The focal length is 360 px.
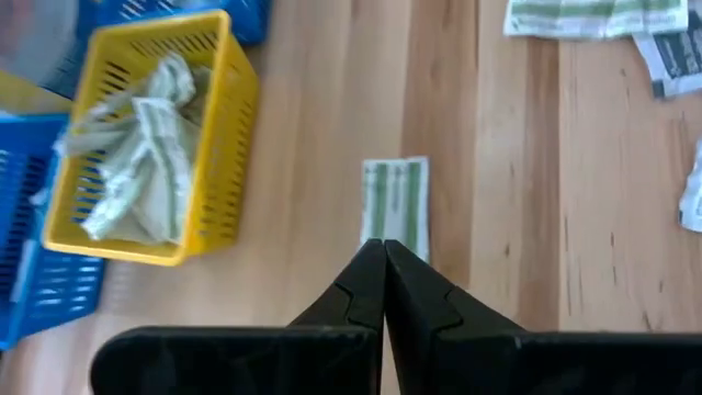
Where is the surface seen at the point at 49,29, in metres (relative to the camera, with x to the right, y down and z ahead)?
(-0.192, -0.108, 0.222)

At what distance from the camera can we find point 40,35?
0.218m

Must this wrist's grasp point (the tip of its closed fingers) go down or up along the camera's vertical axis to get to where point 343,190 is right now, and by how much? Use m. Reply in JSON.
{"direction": "up", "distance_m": 0.026}

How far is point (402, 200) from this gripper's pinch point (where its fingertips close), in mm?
108

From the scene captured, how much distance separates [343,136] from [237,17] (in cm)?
10.8

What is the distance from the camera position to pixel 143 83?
239mm

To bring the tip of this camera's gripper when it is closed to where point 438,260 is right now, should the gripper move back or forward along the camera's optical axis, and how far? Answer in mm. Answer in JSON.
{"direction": "forward", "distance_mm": 91}

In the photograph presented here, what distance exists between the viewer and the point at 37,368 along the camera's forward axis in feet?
0.920

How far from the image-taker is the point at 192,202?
7.59 inches

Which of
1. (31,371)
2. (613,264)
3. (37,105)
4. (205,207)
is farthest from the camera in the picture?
(31,371)

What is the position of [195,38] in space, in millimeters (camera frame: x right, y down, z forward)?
(-105, -107, 234)

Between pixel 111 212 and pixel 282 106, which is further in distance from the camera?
pixel 282 106

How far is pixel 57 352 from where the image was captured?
0.909ft

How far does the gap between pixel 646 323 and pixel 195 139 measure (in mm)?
252

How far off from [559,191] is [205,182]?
7.67 inches

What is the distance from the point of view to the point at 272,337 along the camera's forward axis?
0.034 meters

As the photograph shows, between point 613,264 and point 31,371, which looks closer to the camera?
point 613,264

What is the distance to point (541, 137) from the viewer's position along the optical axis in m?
0.195

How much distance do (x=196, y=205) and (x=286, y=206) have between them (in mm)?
59

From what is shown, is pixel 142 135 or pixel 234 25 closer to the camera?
pixel 142 135

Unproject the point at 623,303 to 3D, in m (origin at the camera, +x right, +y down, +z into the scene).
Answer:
(0.130, 0.050, 0.169)

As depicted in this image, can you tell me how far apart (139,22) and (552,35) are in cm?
26.3

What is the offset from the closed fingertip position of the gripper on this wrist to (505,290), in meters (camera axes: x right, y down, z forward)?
(0.070, 0.028, 0.077)

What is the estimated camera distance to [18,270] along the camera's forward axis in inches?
11.56

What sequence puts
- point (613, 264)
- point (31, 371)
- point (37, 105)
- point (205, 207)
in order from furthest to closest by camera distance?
point (31, 371), point (37, 105), point (205, 207), point (613, 264)

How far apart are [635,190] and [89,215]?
12.91 inches

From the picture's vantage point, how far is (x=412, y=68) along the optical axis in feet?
0.748
